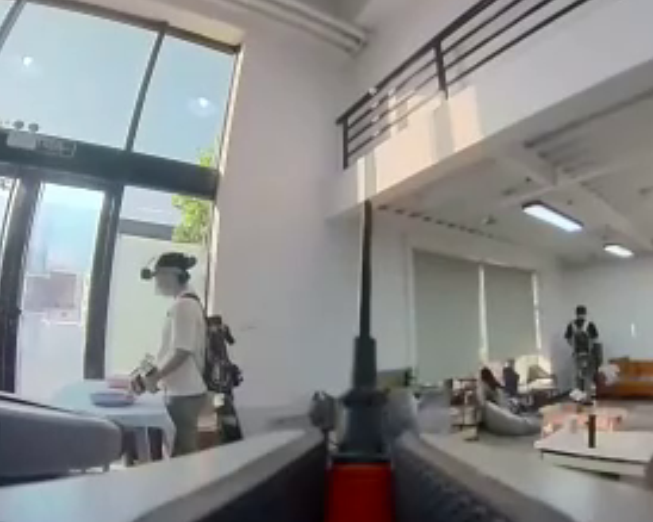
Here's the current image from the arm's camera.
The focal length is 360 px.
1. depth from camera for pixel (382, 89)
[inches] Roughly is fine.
135
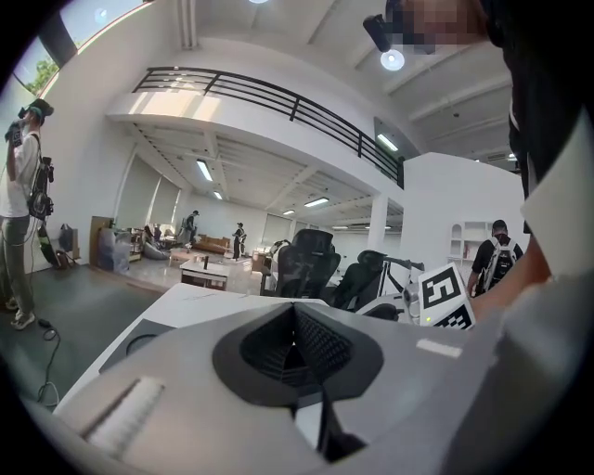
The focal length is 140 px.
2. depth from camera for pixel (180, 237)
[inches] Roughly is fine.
180
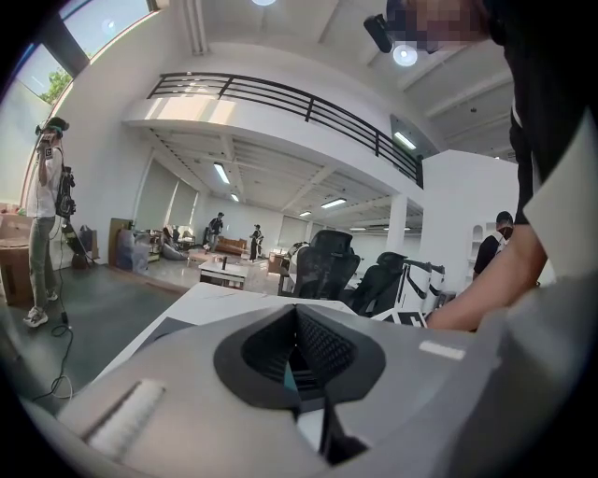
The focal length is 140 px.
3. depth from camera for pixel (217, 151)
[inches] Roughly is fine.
102
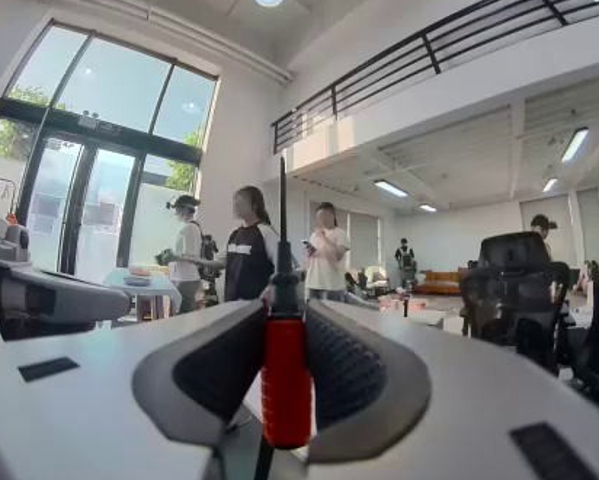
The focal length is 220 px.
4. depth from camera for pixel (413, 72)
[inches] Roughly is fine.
77
